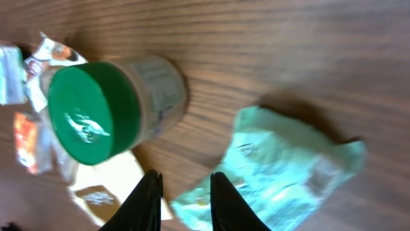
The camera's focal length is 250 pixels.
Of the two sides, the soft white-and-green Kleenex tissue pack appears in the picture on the right.
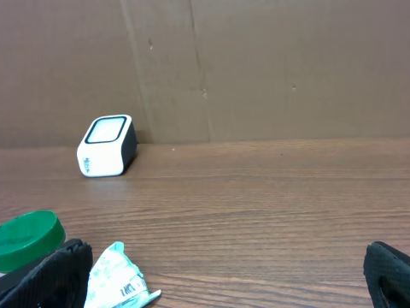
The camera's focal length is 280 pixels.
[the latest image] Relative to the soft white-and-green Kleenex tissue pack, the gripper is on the right.
